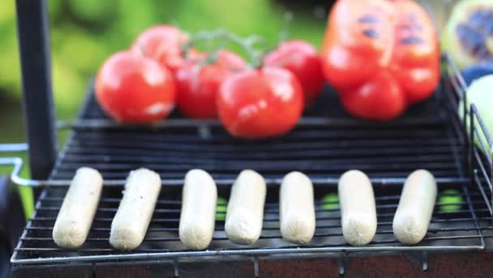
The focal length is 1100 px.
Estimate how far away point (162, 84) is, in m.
1.034
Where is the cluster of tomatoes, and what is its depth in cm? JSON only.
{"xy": [210, 84], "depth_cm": 105.4}
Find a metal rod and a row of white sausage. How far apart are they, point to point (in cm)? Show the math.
Metal rod: pixel (225, 252), depth ≈ 81.3 cm
Row of white sausage: pixel (241, 210), depth ≈ 82.9 cm
Offset in the image plane ≈ 3.2 cm
Depth offset = 82.9 - 81.3 = 1.6 cm
Straight-line distance = sqrt(offset in the image plane^2 + depth offset^2) = sqrt(3.2^2 + 1.6^2) = 3.6 cm
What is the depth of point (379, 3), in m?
1.031
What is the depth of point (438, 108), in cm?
107.2
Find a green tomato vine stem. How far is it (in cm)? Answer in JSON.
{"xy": [228, 38], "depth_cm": 104.6}
